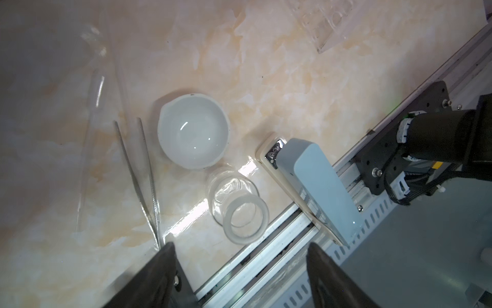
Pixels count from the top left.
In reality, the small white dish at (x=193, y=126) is 6.5 cm wide.
